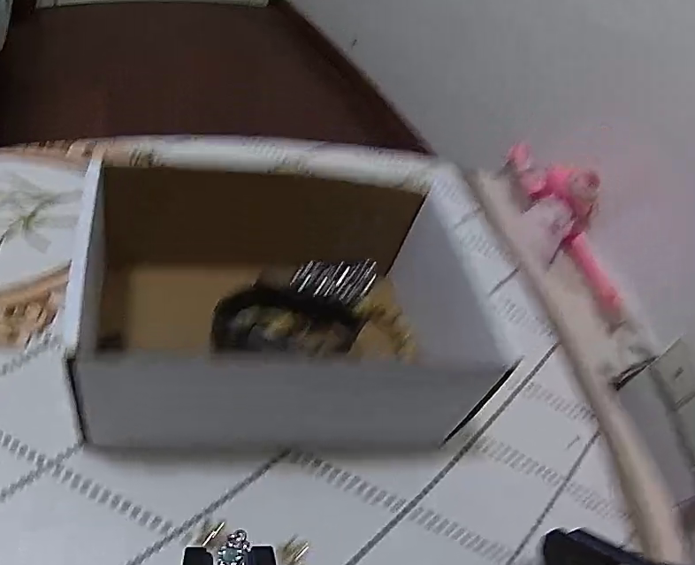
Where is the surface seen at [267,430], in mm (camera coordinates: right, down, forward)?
(-33, 62, 221)

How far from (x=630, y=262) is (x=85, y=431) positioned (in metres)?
0.839

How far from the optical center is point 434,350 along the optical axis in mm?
283

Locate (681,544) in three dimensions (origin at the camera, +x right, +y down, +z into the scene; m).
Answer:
(0.234, 0.148, 0.283)

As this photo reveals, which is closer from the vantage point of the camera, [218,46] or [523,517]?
[523,517]

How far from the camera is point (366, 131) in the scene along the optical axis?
57.61 inches

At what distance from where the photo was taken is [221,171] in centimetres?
26.0

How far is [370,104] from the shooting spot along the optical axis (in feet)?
5.007

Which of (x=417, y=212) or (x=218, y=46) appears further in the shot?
(x=218, y=46)

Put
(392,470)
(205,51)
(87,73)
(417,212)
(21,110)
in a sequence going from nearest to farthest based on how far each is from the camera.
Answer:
1. (392,470)
2. (417,212)
3. (21,110)
4. (87,73)
5. (205,51)

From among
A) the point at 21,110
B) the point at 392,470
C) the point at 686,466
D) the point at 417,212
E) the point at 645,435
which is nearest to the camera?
the point at 392,470

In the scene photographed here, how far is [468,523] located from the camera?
0.241m

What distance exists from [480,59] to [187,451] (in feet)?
3.611

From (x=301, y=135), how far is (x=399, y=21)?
16.88 inches

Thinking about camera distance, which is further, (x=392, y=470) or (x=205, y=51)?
(x=205, y=51)

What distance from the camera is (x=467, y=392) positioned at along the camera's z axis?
229mm

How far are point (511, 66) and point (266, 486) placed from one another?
3.340 ft

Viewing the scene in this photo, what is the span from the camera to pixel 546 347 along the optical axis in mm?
353

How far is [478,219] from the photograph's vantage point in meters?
0.435

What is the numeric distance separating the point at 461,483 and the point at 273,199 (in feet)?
0.563

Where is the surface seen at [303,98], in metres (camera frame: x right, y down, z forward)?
(-0.101, -0.533, 1.506)

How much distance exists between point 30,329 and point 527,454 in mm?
274

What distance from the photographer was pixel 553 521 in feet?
0.851
